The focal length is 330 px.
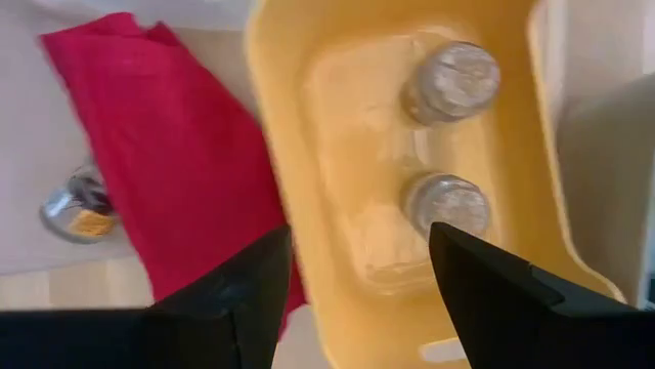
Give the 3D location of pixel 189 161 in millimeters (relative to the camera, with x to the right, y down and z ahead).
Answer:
(-76, -13, 186)

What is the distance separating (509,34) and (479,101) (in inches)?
1.92

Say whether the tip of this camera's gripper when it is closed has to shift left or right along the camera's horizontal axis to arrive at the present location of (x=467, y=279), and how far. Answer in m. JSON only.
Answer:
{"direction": "right", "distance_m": 0.025}

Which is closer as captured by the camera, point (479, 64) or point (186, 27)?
point (479, 64)

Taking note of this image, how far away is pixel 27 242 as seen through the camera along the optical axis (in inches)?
9.65

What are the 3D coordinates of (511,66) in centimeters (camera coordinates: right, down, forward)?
(10.4, -6.6, 18.4)

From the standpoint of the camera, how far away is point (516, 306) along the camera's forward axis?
0.065 meters

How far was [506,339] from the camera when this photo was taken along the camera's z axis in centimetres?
6.9

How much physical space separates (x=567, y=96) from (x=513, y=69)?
0.067 metres

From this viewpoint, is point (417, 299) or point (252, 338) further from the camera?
point (417, 299)

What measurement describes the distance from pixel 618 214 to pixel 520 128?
0.064 m

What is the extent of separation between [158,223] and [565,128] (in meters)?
0.263

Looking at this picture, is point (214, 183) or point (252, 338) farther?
point (214, 183)

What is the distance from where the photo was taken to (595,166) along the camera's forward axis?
7.12 inches

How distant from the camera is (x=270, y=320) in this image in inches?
3.26

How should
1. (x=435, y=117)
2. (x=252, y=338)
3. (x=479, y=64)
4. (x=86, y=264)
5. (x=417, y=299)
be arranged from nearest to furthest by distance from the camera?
1. (x=252, y=338)
2. (x=479, y=64)
3. (x=435, y=117)
4. (x=417, y=299)
5. (x=86, y=264)

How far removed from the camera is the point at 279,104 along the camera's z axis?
0.173m

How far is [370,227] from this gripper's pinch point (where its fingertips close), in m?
0.124

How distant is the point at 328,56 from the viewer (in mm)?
219

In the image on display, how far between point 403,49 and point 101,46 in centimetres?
17.4

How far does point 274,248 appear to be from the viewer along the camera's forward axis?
85mm

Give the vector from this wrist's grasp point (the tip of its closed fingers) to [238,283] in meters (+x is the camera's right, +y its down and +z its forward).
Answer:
(-0.028, 0.001, -0.043)

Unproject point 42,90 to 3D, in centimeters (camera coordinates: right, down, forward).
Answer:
(-20.3, -6.6, 23.5)

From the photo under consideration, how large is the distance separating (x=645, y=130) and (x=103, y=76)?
0.264 meters

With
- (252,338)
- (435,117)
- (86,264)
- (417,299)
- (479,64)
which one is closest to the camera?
(252,338)

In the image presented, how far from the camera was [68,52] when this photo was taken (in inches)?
6.58

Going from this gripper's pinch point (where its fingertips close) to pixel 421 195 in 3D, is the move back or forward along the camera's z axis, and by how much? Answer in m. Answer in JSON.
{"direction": "forward", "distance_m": 0.072}
